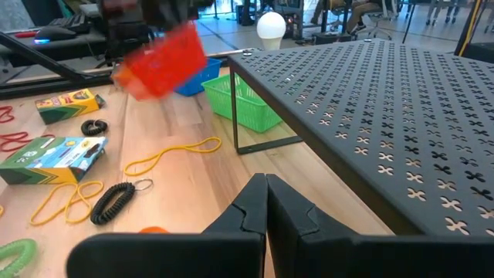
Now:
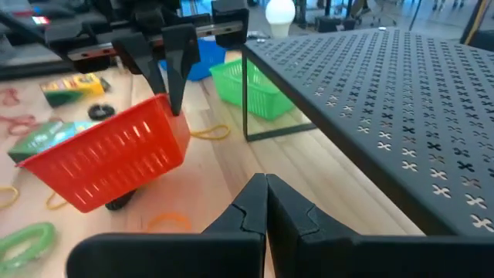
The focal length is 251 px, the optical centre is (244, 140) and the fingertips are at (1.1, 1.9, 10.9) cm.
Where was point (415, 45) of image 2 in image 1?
[399, 55]
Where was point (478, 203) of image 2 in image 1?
[453, 206]
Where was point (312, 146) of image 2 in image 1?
[304, 158]
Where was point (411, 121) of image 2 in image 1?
[390, 126]
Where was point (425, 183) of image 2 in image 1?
[400, 186]
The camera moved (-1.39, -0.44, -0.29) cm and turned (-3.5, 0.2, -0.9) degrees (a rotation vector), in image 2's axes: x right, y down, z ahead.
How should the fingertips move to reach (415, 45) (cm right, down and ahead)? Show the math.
Same point in image 1: (399, 55)
Lens distortion: small
Without the rotation = (399, 55) rotated by (3.5, -0.2, 0.9) degrees = (403, 40)
Shift in x = 403 − 415 = -12 px
Pixels from centre = 403 − 244 = 159 px
Depth = (focal length × move right − pixels from centre × move ahead) ÷ shift = (251 × (-1.39) − 159 × (-0.29)) ÷ (-12) = (-348.89 − (-46.11)) ÷ (-12) = -302.78 ÷ (-12) = 25.2 cm
Right of the camera ≈ 17.4 cm
Down from the camera ≈ -9.6 cm
From the fingertips = (right, down, depth) − fingertips = (17.4, -9.6, 25.2) − (1.1, 1.9, 10.9) = (16.3, -11.5, 14.3) cm
Between the fingers? no
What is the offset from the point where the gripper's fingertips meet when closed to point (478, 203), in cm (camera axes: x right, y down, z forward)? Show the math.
Same point in image 1: (453, 206)
Lens distortion: small
Without the rotation = (453, 206) rotated by (3.5, -0.2, 0.9) degrees = (448, 193)
Shift in x = 448 − 478 = -30 px
Pixels from centre = 448 − 244 = 204 px
Depth = (focal length × move right − pixels from centre × move ahead) ÷ shift = (251 × (-1.39) − 204 × (-0.29)) ÷ (-30) = (-348.89 − (-59.16)) ÷ (-30) = -289.73 ÷ (-30) = 9.7 cm
Right of the camera = (x − centre x) × depth ÷ focal length = (478 − 244) × 9.7 ÷ 251 = 9.0 cm
Down from the camera = (y − centre y) × depth ÷ focal length = (203 − 140) × 9.7 ÷ 251 = 2.4 cm
From the fingertips = (right, down, depth) − fingertips = (9.0, 2.4, 9.7) − (1.1, 1.9, 10.9) = (7.9, 0.5, -1.2) cm
Between the fingers? no
